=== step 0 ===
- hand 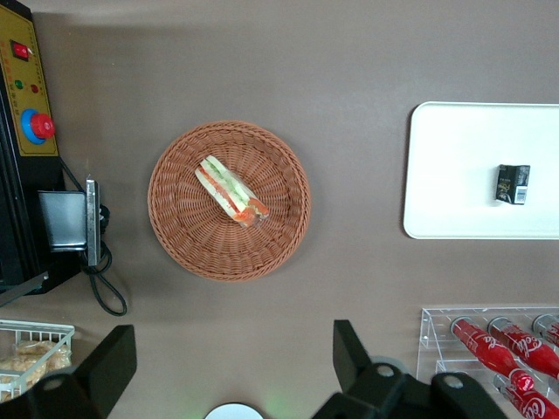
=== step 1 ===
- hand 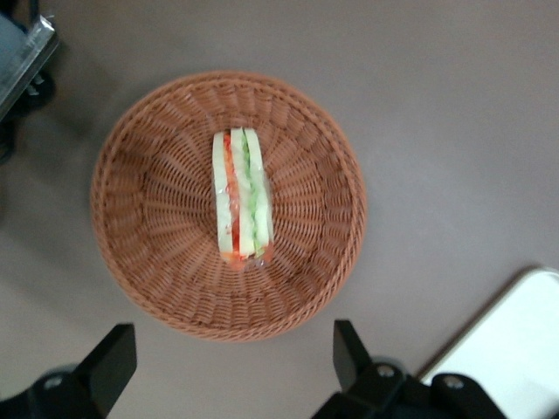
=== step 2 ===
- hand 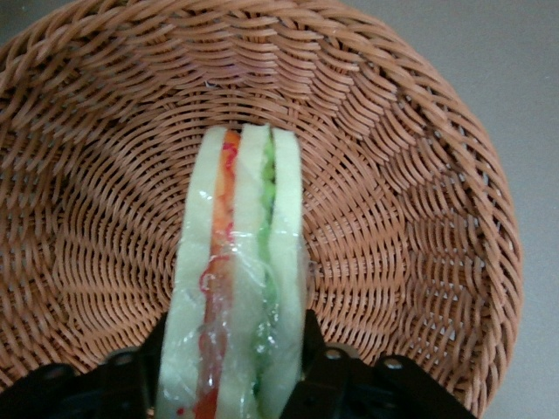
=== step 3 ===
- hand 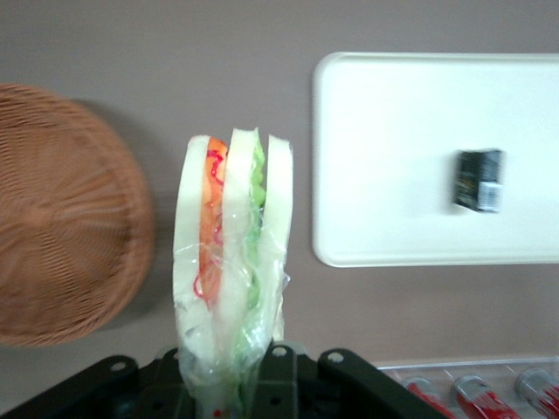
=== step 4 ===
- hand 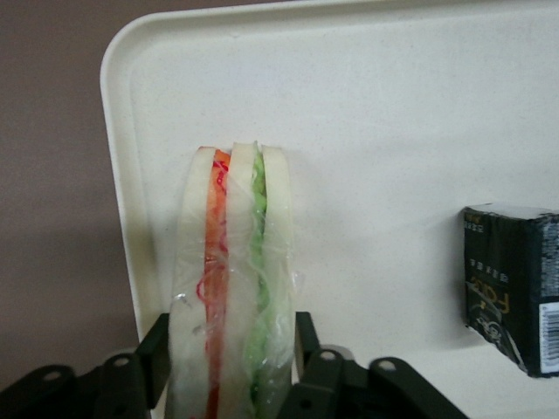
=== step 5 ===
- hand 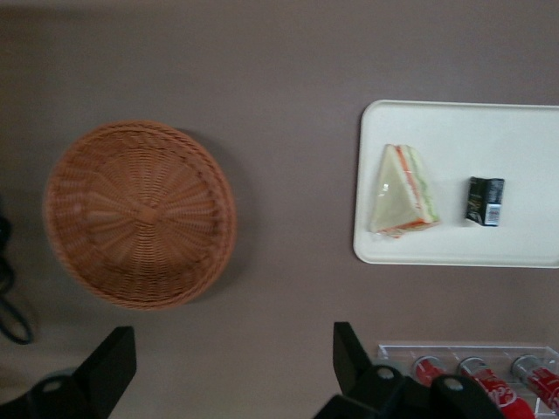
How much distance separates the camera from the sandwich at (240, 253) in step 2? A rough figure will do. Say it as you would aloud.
Twelve centimetres
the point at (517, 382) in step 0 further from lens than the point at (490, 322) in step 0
No
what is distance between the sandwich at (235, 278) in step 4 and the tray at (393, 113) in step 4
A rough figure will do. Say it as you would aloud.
Thirteen centimetres
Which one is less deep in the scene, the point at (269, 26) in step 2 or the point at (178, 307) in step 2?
The point at (178, 307) in step 2
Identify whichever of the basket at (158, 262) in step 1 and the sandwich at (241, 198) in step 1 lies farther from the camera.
The basket
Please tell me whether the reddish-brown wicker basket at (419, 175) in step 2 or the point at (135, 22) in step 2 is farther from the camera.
The reddish-brown wicker basket at (419, 175) in step 2
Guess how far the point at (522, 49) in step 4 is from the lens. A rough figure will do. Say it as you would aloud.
Nineteen centimetres
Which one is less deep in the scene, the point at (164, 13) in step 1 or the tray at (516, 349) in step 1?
The point at (164, 13) in step 1
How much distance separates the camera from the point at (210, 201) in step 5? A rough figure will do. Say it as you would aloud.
Fifty-three centimetres
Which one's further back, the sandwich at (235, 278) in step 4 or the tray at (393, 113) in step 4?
The tray
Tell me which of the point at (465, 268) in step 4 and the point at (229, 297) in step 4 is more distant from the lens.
The point at (465, 268) in step 4
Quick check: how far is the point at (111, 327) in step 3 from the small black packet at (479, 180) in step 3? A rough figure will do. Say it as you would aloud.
Fifty centimetres
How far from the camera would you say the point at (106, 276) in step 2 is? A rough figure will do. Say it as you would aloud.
Twenty-one centimetres
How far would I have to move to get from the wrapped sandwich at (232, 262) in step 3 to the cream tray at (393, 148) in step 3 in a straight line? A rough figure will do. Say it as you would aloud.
Thirty-seven centimetres
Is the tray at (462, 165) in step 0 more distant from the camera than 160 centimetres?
No
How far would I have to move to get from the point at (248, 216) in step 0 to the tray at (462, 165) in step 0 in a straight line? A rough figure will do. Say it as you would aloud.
Forty-three centimetres
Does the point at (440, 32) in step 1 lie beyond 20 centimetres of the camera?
Yes
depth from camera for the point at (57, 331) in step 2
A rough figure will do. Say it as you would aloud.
Twenty centimetres
